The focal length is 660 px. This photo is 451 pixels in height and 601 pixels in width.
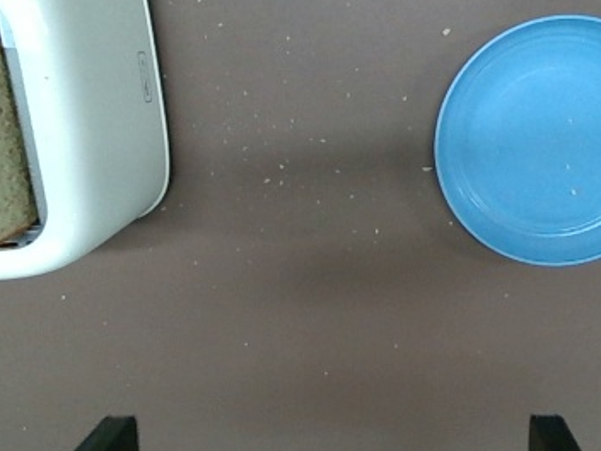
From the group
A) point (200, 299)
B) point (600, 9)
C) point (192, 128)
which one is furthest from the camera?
point (200, 299)

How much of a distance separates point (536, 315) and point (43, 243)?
0.394 meters

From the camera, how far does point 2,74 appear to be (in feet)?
1.292

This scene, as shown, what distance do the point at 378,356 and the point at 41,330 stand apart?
0.303 metres

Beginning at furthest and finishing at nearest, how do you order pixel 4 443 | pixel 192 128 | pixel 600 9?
pixel 4 443 → pixel 192 128 → pixel 600 9

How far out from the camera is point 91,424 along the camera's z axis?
0.656 m

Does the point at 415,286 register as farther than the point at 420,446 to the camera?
No

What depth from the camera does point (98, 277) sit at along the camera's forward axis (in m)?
0.607

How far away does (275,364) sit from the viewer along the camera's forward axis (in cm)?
61.2

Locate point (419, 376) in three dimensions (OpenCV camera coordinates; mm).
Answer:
(107, 136, 597)

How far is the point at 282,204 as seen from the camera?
22.18 inches

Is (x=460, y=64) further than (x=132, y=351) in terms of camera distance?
No

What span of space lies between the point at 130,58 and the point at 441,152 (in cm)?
24.0

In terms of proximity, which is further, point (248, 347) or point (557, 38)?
point (248, 347)

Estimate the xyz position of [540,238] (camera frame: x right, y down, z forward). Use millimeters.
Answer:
(198, 11, 531)

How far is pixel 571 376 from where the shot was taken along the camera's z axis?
1.895 ft

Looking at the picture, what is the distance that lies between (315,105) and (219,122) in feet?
0.262

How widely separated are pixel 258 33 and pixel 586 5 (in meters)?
0.258

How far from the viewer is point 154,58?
0.523 m

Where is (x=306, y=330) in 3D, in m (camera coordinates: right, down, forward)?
(0.007, 0.092, 0.597)

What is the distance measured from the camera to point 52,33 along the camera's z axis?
388mm

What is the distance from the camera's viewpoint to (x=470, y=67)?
48.9cm
